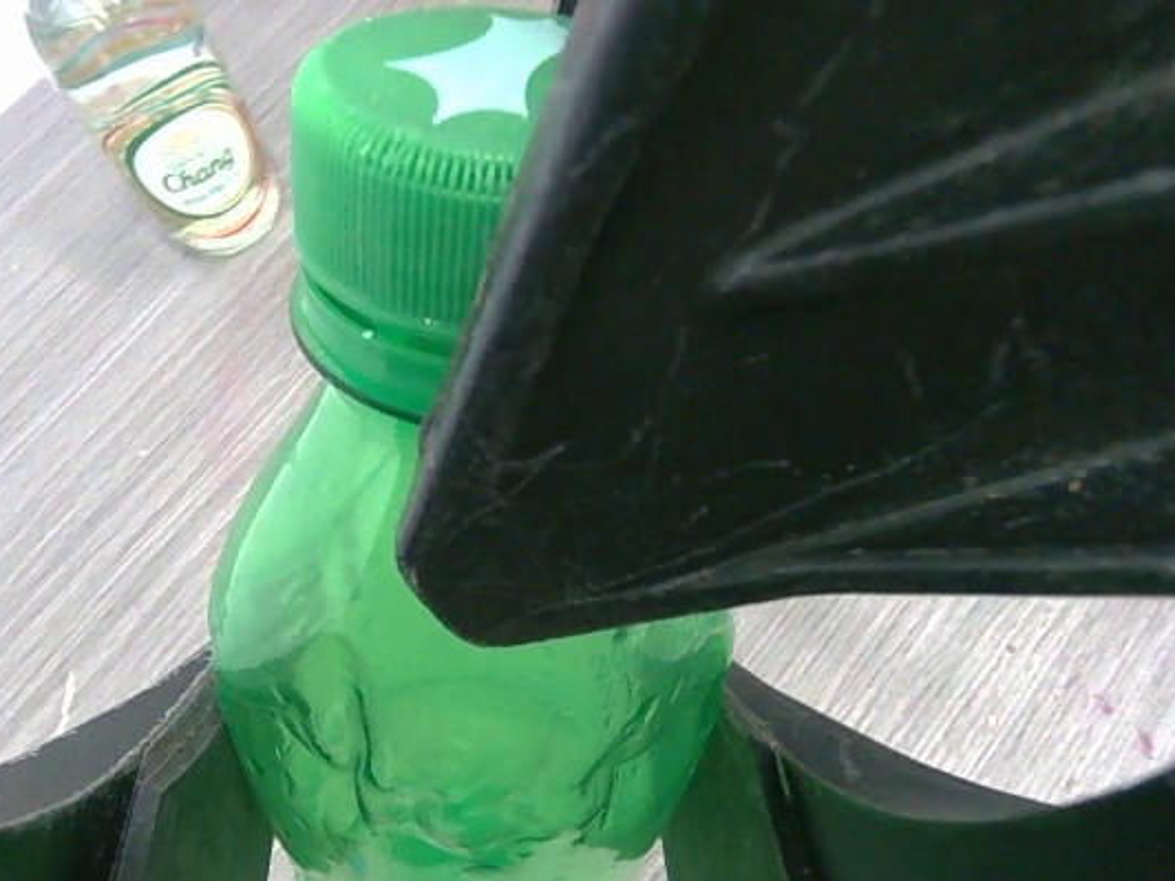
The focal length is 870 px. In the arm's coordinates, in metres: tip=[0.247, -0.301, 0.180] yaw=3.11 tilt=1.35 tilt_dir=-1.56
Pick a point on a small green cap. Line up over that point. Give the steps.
Small green cap: at (414, 109)
Going straight down, the gripper lands at: (468, 640)
Error right in the picture ≈ 0.019 m (measured in the arm's xy plane; from this camera angle, the point appears left of the landing spot)
Error up in the picture ≈ -0.001 m
Picture right, in the arm's axes = (cos(yaw), sin(yaw)) = (cos(3.11), sin(3.11)) = (-1.000, 0.032)
Picture up, in the arm's axes = (-sin(yaw), cos(yaw)) = (-0.032, -1.000)
Move = error right × picture right + error up × picture up = 0.019 × (-1.000, 0.032) + (-0.001) × (-0.032, -1.000) = (-0.019, 0.002) m
New position = tip + move = (0.247, -0.301) + (-0.019, 0.002) = (0.228, -0.299) m
Distance to move = √((-0.019)² + 0.002²) = 0.019 m
Lined up already (within 0.02 m)? 0.019 < 0.02, so yes
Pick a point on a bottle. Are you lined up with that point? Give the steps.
Bottle: at (135, 65)
Going straight down, the gripper lands at: (468, 640)
Error right in the picture ≈ -0.141 m
Error up in the picture ≈ 0.259 m
Picture right, in the arm's axes = (cos(yaw), sin(yaw)) = (cos(3.11), sin(3.11)) = (-1.000, 0.032)
Picture up, in the arm's axes = (-sin(yaw), cos(yaw)) = (-0.032, -1.000)
Move = error right × picture right + error up × picture up = -0.141 × (-1.000, 0.032) + 0.259 × (-0.032, -1.000) = (0.133, -0.264) m
New position = tip + move = (0.247, -0.301) + (0.133, -0.264) = (0.380, -0.565) m
Distance to move = √(0.133² + (-0.264)²) = 0.296 m
Lined up (within 0.02 m)? 0.296 ≥ 0.02, so no
